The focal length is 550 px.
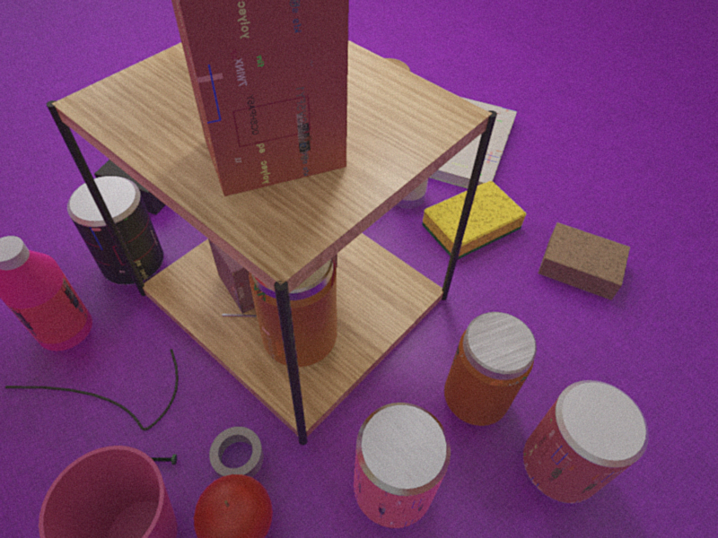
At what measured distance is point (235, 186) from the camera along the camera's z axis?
37.3 cm

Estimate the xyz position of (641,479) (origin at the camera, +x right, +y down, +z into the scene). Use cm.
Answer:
(27.0, 20.2, 52.6)

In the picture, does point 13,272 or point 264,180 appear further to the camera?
point 13,272

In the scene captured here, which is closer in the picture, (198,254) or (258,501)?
(258,501)

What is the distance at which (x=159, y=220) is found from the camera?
2.337 ft

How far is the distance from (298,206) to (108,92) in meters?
0.204

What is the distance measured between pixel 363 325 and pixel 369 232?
0.150m

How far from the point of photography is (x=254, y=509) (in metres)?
0.448

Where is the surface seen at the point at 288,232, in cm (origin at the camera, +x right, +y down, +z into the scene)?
(-4.6, -2.4, 35.9)

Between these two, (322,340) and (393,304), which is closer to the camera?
(322,340)

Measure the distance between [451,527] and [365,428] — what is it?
0.145 meters

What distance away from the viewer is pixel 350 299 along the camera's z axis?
2.055 ft

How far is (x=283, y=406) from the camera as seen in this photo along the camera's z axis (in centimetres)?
54.5

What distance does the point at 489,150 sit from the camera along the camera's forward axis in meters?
0.787

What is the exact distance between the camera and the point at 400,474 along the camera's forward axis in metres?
0.414

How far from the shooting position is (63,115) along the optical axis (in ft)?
1.421

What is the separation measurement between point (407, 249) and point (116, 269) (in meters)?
0.344
